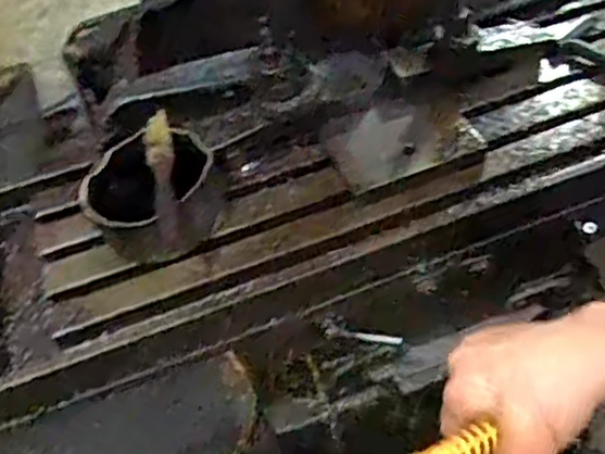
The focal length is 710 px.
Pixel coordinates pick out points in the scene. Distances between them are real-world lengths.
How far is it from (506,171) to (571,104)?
0.384ft

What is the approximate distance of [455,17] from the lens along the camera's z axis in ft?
2.221

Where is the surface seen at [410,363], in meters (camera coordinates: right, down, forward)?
(0.108, 0.136, 0.705)

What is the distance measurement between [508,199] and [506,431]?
0.918 feet

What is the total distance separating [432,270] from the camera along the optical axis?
63.3 cm

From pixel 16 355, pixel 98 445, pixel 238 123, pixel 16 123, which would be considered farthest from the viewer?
pixel 16 123

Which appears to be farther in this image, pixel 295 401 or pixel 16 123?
pixel 16 123

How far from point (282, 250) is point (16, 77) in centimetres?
130.4

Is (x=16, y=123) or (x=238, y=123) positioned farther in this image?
(x=16, y=123)

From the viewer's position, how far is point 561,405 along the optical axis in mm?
377

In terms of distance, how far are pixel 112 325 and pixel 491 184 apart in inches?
13.70

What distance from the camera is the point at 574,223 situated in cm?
67.0

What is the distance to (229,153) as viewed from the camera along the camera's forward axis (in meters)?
0.672

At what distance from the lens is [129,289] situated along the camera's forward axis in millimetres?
611

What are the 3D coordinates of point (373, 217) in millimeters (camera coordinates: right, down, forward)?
(62, -8, 615)

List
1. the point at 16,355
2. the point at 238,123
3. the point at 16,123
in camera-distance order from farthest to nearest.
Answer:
the point at 16,123 > the point at 238,123 > the point at 16,355

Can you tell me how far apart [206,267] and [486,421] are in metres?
0.289

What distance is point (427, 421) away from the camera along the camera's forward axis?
715 mm

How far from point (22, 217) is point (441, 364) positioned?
42.7cm

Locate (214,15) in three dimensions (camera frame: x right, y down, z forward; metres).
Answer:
(-0.107, -0.260, 0.888)

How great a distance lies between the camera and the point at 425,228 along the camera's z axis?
1.981 ft

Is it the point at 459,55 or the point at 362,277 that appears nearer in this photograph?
the point at 362,277

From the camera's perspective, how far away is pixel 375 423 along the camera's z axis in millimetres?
728
